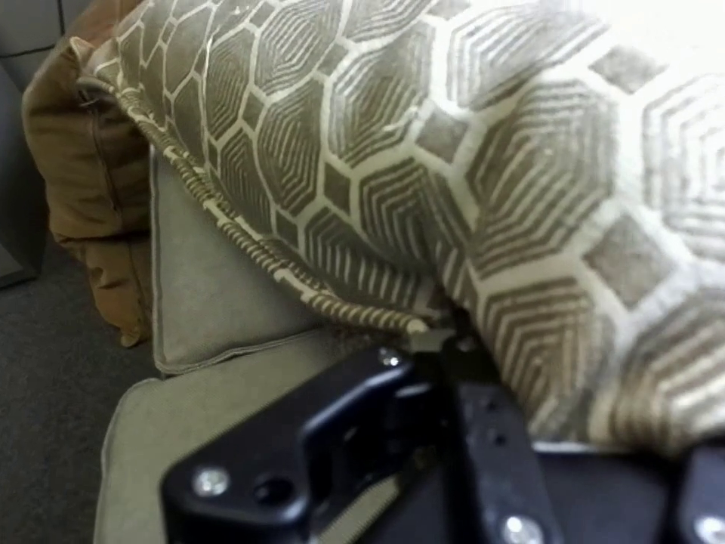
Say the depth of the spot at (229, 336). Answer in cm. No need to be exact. 36 cm
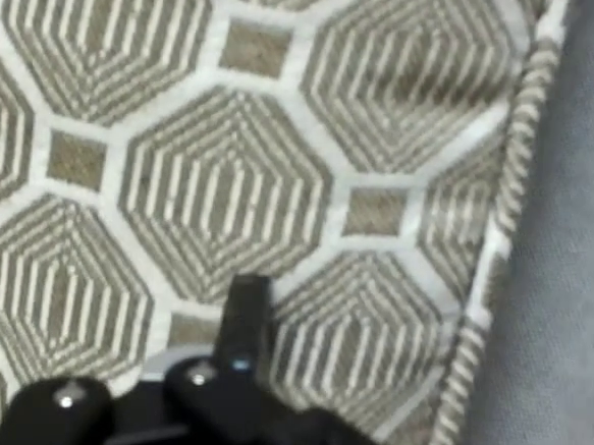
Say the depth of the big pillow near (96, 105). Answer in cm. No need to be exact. 17 cm
